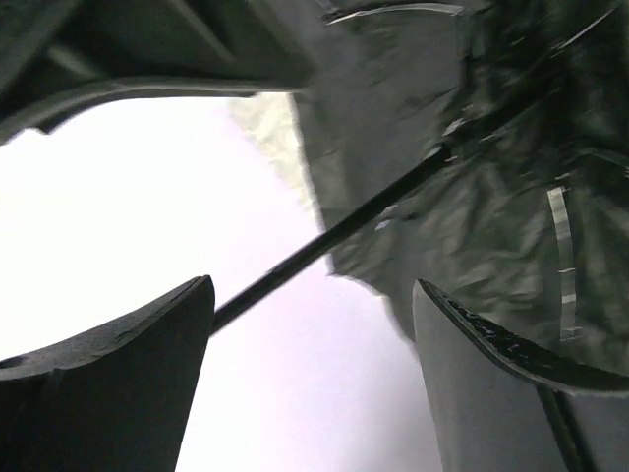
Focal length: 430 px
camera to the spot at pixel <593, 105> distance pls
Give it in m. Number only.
0.280
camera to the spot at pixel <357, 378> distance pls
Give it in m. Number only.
0.690
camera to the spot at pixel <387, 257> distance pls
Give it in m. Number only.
0.614
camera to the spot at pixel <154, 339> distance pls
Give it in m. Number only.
0.100
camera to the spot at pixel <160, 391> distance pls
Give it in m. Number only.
0.104
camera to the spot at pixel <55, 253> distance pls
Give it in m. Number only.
0.699
